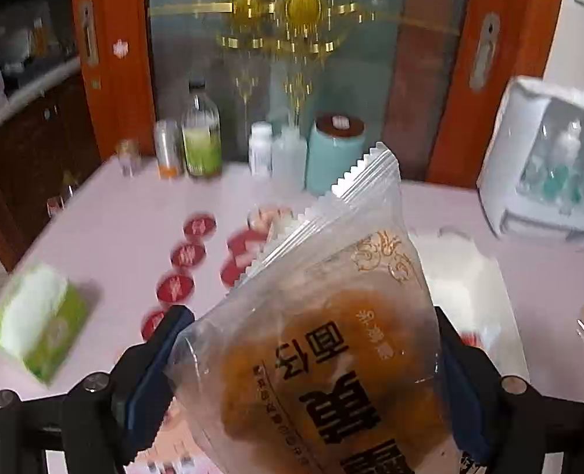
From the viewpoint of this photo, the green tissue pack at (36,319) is 34.3 centimeters away.
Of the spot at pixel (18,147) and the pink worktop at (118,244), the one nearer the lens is the pink worktop at (118,244).
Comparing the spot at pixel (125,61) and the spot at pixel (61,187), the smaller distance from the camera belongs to the spot at pixel (125,61).
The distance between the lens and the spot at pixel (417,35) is 55.2 centimeters.
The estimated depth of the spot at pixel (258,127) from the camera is 64.6 centimeters.
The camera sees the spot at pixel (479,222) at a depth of 63.3 centimeters.
